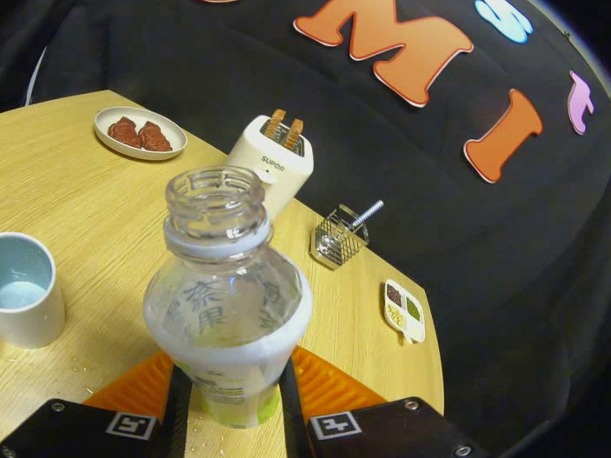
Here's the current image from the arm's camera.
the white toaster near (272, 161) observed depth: 381 millimeters.
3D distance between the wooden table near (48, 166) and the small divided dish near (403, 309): 743 millimeters.
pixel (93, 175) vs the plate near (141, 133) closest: Pixel (93, 175).
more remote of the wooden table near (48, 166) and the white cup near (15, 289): The wooden table.
